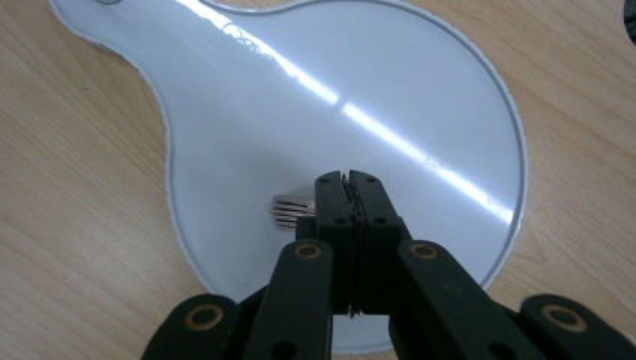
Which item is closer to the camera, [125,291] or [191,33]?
[191,33]

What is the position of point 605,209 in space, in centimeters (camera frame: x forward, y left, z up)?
(16.3, -14.5, -1.5)

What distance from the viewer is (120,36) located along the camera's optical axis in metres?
0.153

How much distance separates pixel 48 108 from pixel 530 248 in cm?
25.9

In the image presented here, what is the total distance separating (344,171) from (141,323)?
0.448 feet

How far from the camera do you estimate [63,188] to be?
6.75 inches

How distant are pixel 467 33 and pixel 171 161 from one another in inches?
6.17

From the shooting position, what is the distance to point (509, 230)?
15.4 centimetres

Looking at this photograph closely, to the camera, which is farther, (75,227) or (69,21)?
(75,227)

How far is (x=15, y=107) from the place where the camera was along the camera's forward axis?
16.9cm

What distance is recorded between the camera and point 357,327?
15.6 centimetres

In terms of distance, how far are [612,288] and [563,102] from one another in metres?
0.098

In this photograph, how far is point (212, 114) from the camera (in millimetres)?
155

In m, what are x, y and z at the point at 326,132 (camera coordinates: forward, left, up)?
(0.155, -0.004, 0.022)

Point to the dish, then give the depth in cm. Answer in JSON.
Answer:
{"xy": [390, 83], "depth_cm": 15.2}

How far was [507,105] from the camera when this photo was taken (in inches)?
5.88

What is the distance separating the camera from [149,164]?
16.9 cm
